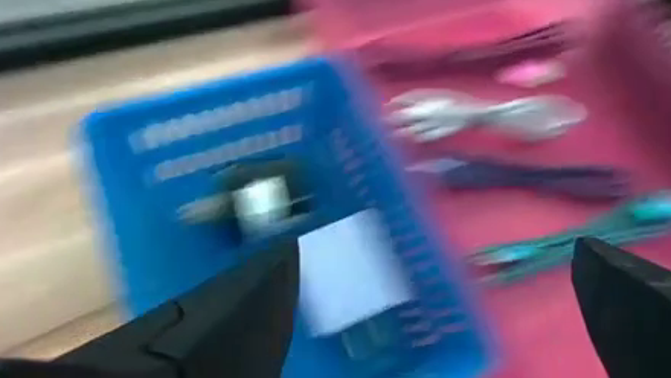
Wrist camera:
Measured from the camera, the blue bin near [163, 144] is 25.1 centimetres away.
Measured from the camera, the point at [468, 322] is 20.7 centimetres away.
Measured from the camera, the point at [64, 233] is 26.1 centimetres away.
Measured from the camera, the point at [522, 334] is 26.9 centimetres away.
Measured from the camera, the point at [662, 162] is 33.0 centimetres away.
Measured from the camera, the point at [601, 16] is 33.8 centimetres away.
